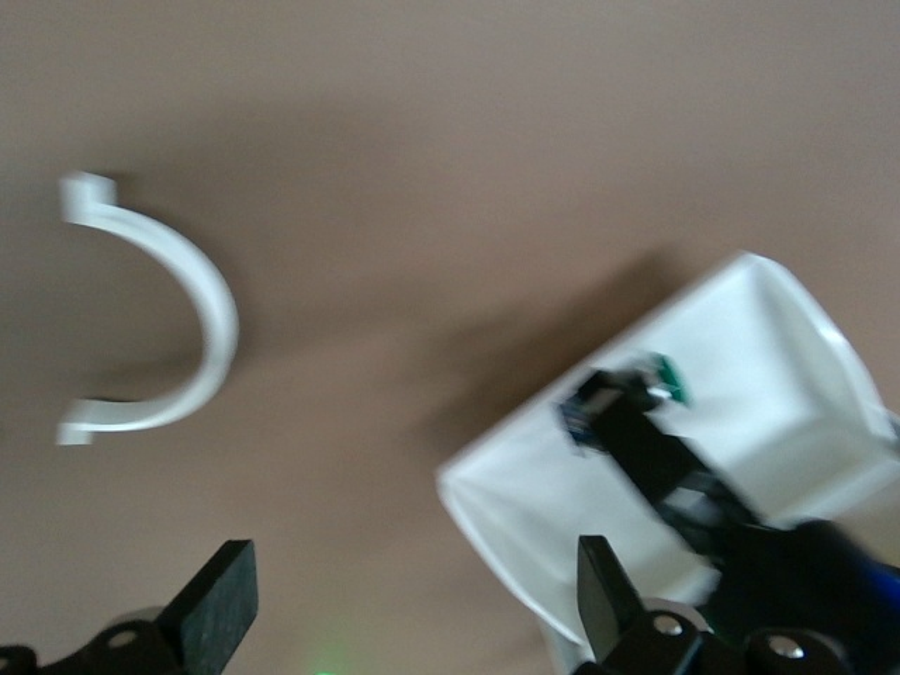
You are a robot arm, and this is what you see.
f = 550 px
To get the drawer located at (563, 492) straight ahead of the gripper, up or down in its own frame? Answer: down
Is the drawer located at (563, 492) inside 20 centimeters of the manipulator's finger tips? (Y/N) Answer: N
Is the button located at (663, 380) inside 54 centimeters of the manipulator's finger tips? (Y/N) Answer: Y
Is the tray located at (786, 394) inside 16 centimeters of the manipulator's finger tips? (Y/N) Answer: N
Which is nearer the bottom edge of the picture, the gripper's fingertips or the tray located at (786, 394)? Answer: the gripper's fingertips
